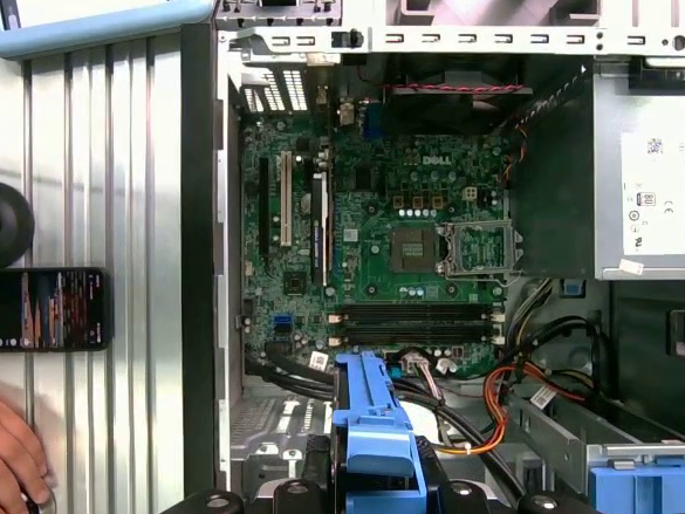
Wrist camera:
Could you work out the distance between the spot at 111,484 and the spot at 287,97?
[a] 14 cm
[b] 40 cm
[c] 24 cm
[b]

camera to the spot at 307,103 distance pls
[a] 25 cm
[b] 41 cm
[b]

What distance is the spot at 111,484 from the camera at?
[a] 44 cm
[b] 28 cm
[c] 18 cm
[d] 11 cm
[a]

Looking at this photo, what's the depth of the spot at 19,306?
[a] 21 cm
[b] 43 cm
[b]

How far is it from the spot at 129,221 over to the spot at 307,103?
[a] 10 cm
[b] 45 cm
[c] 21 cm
[c]

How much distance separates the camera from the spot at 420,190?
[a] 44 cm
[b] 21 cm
[a]

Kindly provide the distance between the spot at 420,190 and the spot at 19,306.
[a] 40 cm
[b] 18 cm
[a]

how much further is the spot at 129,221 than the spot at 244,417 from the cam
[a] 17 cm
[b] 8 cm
[b]

